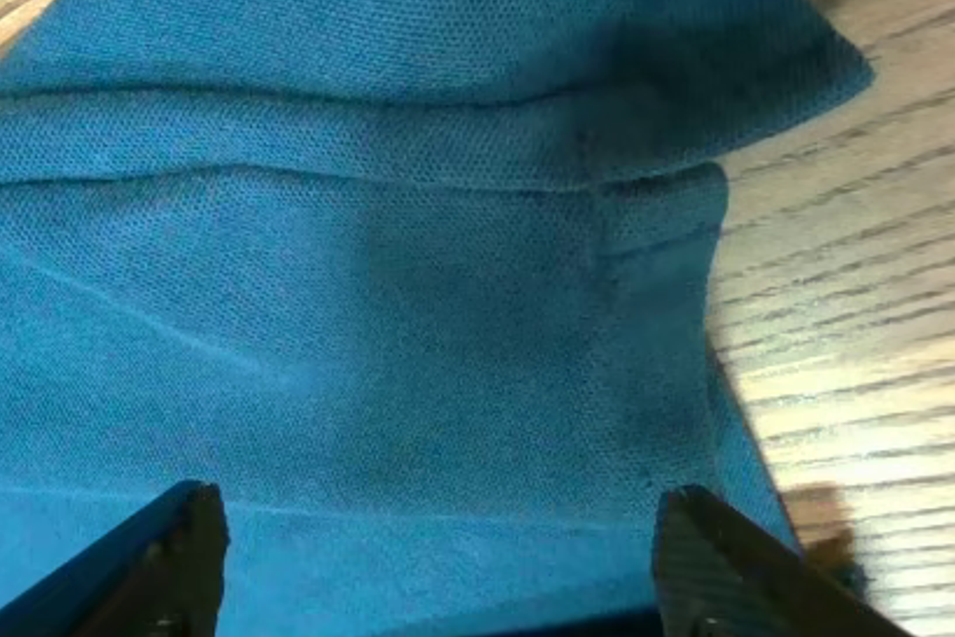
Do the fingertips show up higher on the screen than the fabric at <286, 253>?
No

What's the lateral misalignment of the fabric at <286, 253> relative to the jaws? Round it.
3cm left

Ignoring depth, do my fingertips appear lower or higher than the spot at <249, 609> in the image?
Higher

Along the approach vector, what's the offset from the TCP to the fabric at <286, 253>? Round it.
Roughly 6cm

